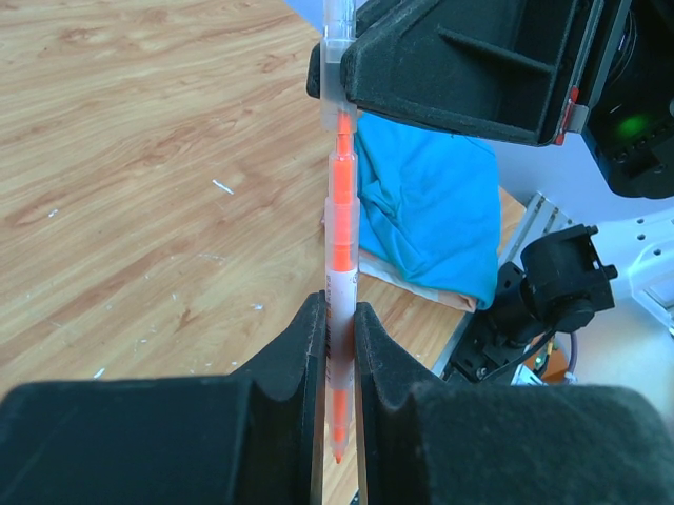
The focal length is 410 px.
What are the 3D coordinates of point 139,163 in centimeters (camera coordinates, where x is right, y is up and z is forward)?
(-20.8, 9.5, 41.7)

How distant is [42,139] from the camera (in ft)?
1.27

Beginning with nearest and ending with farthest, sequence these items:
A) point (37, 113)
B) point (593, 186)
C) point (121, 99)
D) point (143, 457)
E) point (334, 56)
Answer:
point (143, 457) → point (334, 56) → point (37, 113) → point (121, 99) → point (593, 186)

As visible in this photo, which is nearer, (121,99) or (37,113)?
(37,113)

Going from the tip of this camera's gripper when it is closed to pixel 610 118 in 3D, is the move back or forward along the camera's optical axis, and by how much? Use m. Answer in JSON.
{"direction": "forward", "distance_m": 0.077}

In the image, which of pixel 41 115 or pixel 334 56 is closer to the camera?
pixel 334 56

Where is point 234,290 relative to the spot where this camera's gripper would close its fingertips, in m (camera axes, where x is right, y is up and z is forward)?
(-0.102, -0.014, 0.236)

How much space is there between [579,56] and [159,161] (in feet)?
1.31

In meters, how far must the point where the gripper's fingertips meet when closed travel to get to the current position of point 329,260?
0.03

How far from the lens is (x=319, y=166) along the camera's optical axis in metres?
0.52

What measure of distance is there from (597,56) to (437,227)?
36.9 cm

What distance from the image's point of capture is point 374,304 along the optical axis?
442 mm

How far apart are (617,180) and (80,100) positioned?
0.49 metres

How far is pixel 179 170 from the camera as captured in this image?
433 mm

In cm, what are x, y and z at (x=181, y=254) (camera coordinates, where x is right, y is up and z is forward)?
(-15.1, 0.2, 38.3)

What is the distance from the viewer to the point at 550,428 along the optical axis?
0.03 meters

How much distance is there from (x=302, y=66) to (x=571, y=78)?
1.834ft

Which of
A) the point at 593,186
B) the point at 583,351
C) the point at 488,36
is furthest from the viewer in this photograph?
the point at 593,186

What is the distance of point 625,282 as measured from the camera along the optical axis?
35.8 centimetres

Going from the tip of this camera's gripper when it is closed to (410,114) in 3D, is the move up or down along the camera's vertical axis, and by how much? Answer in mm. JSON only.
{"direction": "up", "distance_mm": 58}

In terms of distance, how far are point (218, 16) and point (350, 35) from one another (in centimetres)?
62.0

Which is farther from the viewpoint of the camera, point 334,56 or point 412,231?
point 412,231

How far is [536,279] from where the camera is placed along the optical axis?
1.322ft

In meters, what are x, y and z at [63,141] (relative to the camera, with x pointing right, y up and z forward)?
(-0.272, 0.112, 0.395)

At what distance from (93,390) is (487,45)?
0.13 metres

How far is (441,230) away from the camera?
0.51 meters

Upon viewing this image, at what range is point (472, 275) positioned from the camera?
1.524 feet
